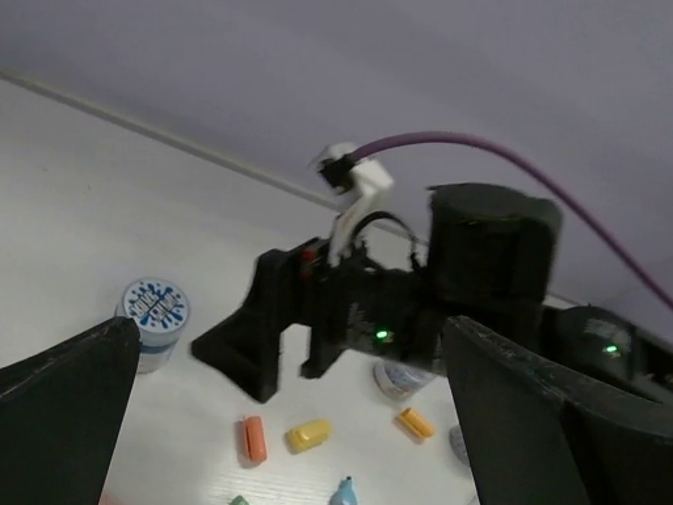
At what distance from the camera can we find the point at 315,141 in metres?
0.77

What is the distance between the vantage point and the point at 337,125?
0.76 m

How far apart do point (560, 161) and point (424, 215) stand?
0.23 meters

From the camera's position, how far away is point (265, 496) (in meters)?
0.46

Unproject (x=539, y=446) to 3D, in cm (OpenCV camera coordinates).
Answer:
(3.5, 3.4, 9.0)

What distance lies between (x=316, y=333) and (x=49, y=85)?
587 mm

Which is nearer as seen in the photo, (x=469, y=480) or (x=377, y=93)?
(x=469, y=480)

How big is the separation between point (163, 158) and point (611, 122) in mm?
647

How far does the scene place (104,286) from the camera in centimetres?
51.3

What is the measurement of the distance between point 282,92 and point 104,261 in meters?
0.34

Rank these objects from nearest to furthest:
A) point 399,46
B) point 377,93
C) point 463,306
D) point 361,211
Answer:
point 463,306, point 361,211, point 399,46, point 377,93

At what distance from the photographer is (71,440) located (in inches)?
4.16

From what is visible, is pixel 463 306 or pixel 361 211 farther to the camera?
pixel 361 211

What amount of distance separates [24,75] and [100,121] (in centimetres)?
12.2

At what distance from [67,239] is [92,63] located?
0.28 metres

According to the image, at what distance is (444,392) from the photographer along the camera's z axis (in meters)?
0.67

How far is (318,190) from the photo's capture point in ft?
2.73

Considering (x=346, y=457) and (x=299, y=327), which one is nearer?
(x=346, y=457)

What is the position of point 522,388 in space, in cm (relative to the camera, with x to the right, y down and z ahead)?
(3.5, 2.5, 9.6)

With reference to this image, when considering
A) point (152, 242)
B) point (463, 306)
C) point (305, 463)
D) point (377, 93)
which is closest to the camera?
point (463, 306)

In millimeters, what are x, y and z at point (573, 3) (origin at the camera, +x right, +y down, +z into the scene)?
(291, -306, 652)

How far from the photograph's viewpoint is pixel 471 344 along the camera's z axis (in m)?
0.13

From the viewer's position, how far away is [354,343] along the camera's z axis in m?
0.33
